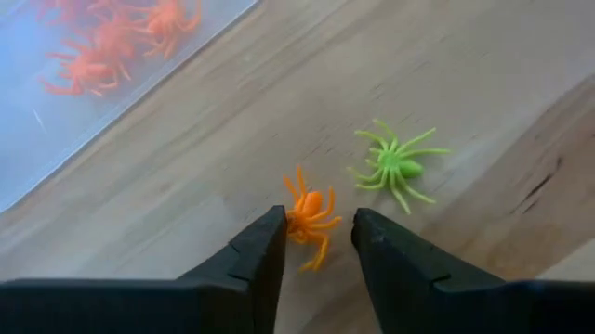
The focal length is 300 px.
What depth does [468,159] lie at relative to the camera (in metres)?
0.104

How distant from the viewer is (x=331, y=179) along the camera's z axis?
111 millimetres

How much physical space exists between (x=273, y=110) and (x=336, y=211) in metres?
0.045

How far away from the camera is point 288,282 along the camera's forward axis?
10.9 centimetres

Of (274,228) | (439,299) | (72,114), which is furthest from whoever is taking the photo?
(72,114)

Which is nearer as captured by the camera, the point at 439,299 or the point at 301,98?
the point at 439,299

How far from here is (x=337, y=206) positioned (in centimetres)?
10.9

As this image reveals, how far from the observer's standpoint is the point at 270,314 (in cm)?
7.5

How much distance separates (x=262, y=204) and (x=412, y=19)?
0.089 metres

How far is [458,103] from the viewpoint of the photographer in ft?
0.348

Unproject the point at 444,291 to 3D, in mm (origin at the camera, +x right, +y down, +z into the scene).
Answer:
(27, 23, 56)

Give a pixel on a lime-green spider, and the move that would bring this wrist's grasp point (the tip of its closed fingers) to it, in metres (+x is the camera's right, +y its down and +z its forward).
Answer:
(395, 167), offset (0.024, -0.020, -0.003)

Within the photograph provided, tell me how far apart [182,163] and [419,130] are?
0.091 metres

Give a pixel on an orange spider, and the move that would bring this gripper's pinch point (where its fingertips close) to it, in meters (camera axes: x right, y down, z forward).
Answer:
(311, 213), offset (-0.006, -0.003, 0.000)

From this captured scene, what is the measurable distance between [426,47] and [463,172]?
4.7cm

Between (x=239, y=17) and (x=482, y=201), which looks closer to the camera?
(x=482, y=201)

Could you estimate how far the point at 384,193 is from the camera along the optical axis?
0.107 metres

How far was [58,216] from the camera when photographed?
0.126 m

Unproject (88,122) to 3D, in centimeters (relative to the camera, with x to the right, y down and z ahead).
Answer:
(-9.0, -2.1, 12.8)
